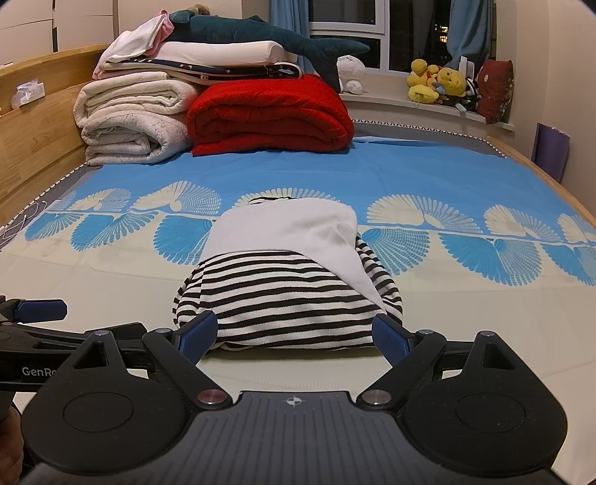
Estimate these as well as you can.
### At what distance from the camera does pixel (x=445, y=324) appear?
35.2cm

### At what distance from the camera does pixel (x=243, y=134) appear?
89.2cm

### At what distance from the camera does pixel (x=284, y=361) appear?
31.3cm

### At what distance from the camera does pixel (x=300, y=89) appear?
80.9cm

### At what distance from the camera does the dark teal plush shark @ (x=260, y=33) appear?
81.9cm

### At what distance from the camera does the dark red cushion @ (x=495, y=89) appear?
97.6cm

